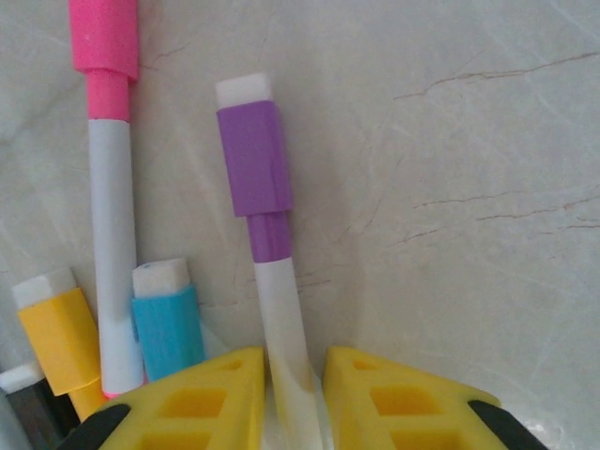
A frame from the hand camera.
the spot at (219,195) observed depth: 9.2 centimetres
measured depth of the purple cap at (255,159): 8.0 centimetres
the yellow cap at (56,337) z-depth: 9.1 centimetres
